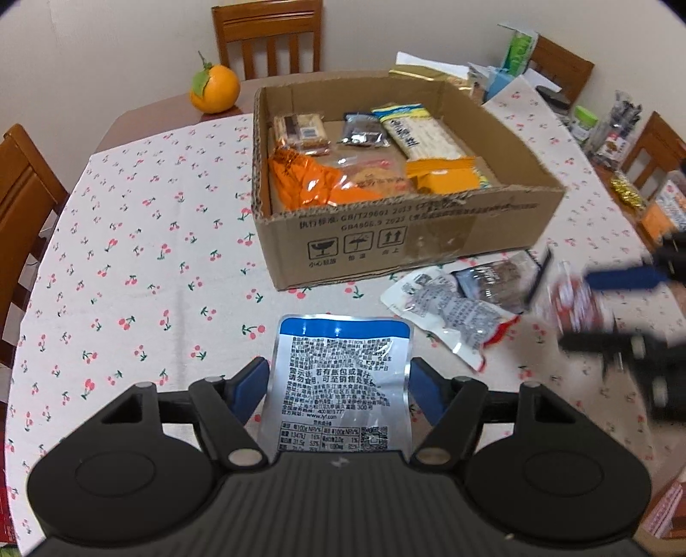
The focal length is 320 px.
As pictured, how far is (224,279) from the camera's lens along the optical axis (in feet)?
0.802

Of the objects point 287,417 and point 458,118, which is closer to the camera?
point 287,417

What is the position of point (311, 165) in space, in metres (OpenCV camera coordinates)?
(-0.024, -0.103, 0.255)

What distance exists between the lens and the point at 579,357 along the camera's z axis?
0.212 meters

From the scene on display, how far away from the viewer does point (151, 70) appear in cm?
83.3

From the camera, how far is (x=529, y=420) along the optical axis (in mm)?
69

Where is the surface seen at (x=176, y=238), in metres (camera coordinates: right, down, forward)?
(-0.152, -0.045, 0.267)

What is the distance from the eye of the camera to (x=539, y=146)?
1.337 feet

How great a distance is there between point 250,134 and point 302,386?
1.144 feet

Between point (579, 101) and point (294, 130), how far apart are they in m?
1.361

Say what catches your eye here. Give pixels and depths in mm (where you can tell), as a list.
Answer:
- chair [268,34]: 823 mm
- orange fruit [214,87]: 371 mm
- table [142,239]: 267 mm
- orange pack [309,180]: 244 mm
- silver pouch [343,381]: 144 mm
- clear dark packet [497,282]

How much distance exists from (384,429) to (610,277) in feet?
0.566

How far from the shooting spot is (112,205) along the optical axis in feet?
0.973

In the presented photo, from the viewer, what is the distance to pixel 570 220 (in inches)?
12.12

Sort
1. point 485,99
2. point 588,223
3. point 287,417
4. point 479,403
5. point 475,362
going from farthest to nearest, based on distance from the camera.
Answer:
point 485,99 → point 588,223 → point 475,362 → point 287,417 → point 479,403

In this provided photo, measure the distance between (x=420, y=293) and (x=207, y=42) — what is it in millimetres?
1194

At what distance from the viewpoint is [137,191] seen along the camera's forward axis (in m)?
0.309

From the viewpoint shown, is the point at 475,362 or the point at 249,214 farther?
the point at 249,214
